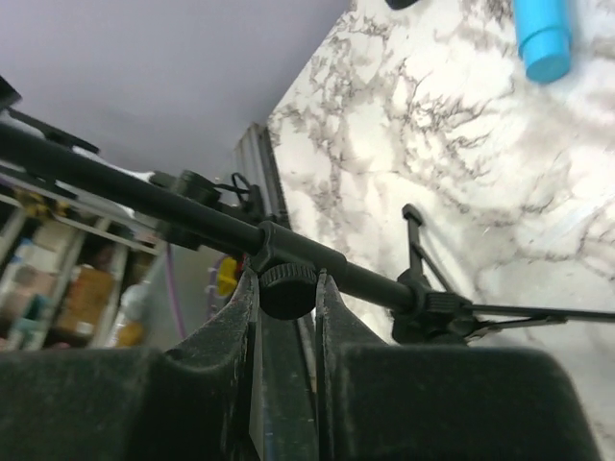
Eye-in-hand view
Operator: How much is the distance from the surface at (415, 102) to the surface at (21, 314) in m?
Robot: roughly 2.240 metres
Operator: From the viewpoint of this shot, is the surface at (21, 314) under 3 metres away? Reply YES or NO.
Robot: YES
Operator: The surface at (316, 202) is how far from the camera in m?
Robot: roughly 0.438 metres
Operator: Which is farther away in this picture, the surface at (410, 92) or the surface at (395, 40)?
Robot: the surface at (395, 40)
